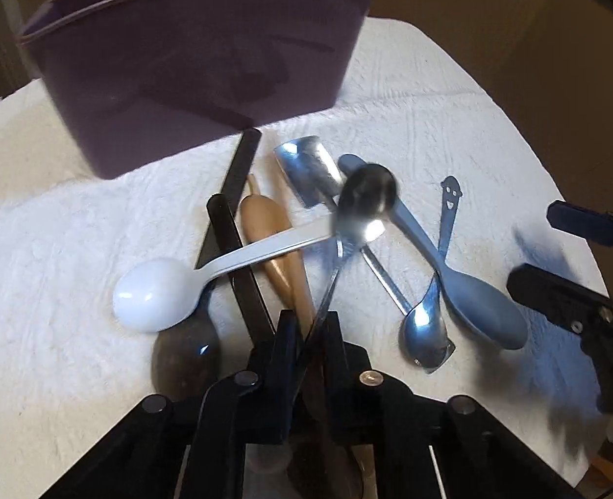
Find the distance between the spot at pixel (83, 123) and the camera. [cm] roughly 11.0 centimetres
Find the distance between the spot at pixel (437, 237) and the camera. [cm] roughly 17.6 centimetres
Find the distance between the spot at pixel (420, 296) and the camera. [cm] roughly 15.8 centimetres
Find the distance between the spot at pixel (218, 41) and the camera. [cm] roughly 11.4 centimetres
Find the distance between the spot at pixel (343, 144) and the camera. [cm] roughly 19.1 centimetres
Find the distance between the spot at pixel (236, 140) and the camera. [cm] roughly 17.8 centimetres
